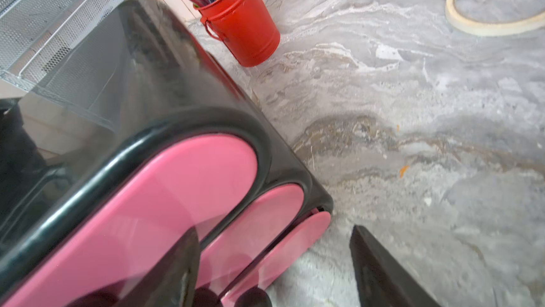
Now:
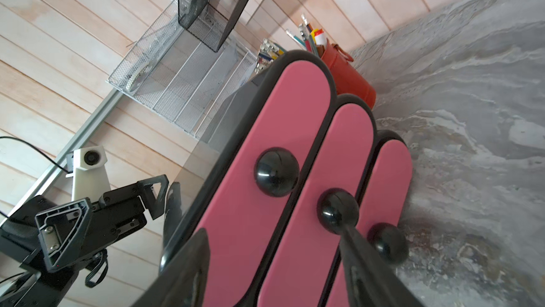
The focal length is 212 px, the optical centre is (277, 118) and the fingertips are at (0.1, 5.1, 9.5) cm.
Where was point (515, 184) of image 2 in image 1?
[381, 81]
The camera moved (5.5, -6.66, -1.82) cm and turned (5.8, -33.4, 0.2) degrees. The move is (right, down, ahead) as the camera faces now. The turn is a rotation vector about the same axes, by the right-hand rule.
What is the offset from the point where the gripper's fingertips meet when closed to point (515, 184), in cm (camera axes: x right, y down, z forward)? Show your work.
Match in image 1: (381, 81)
Lens distortion: small
Corrected for the turn = (381, 81) rotated by (-5.8, 33.4, -0.2) degrees = (631, 83)
Disparity in x = 631 − 515 = 116 px
Pixels from centre = 631 − 277 = 354 px
Depth = (focal length × move right − pixels from centre × move ahead) / disparity = (212 × 5.5 − 354 × (-1.82)) / 116 = (1166 − (-644.28)) / 116 = 1810.28 / 116 = 15.6 cm
Right of the camera ≈ 17.6 cm
Down from the camera ≈ 4.5 cm
From the fingertips = (right, down, depth) − fingertips = (17.6, 4.5, 15.6) − (0.1, 5.1, 9.5) = (17.5, -0.6, 6.1) cm
Between the fingers? no
